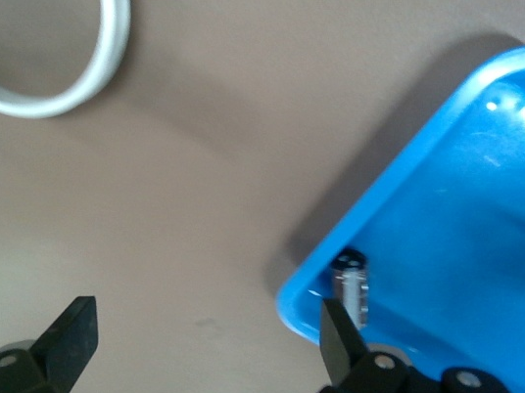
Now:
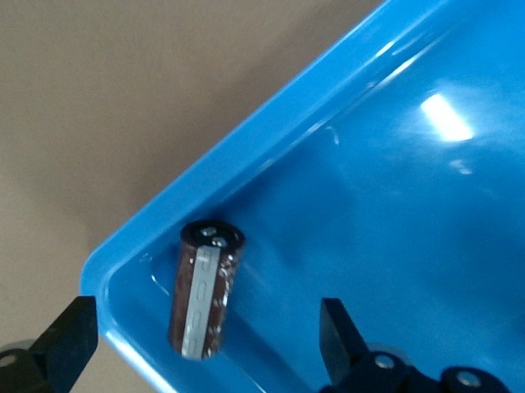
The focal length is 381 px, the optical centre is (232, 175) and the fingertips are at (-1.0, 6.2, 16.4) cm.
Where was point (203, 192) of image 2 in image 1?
[342, 243]
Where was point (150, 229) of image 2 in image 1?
[311, 269]
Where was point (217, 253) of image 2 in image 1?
[354, 270]
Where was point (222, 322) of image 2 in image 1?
[367, 306]
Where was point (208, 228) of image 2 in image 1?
[343, 256]
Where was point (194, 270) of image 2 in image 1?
[343, 283]
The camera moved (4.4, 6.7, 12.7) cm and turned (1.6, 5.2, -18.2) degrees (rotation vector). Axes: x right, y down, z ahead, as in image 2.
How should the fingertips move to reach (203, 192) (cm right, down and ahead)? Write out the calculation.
Same point in image 1: (342, 243)
Lens distortion: small
Without the rotation = (342, 243) rotated by (-1.6, -5.2, 18.2) degrees = (279, 278)
Disparity in y = 278 - 192 = 86 px
Pixels from centre = 278 - 175 = 103 px
Depth = (focal length * move down - pixels from centre * move ahead) / disparity = (381 * 6.7 - 103 * 12.7) / 86 = (2552.7 - 1308.1) / 86 = 1244.6 / 86 = 14.5 cm
Right of the camera = (x - centre x) * depth / focal length = (203 - 232) * 14.5 / 381 = -1.1 cm
Down from the camera = (y - centre y) * depth / focal length = (192 - 175) * 14.5 / 381 = 0.6 cm
From the fingertips = (right, down, depth) - fingertips = (-1.1, 0.6, 14.5) - (-1.0, 6.2, 16.4) = (-0.1, -5.6, -1.9) cm
Would closing now pinch that exact spot? no
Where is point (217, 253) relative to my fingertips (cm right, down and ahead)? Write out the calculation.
Same point in image 1: (354, 270)
Lens distortion: small
Without the rotation = (354, 270) rotated by (-1.6, -5.2, 18.2) degrees = (282, 307)
Disparity in x = 282 - 217 = 65 px
Pixels from centre = 282 - 232 = 50 px
Depth = (focal length * move right - pixels from centre * move ahead) / disparity = (381 * 4.4 - 50 * 12.7) / 65 = (1676.4 - 635) / 65 = 1041.4 / 65 = 16.0 cm
Right of the camera = (x - centre x) * depth / focal length = (217 - 232) * 16.0 / 381 = -0.6 cm
Down from the camera = (y - centre y) * depth / focal length = (253 - 175) * 16.0 / 381 = 3.3 cm
From the fingertips = (right, down, depth) - fingertips = (-0.6, 3.3, 16.0) - (-1.0, 6.2, 16.4) = (0.4, -2.9, -0.4) cm
Would closing now pinch that exact spot? no
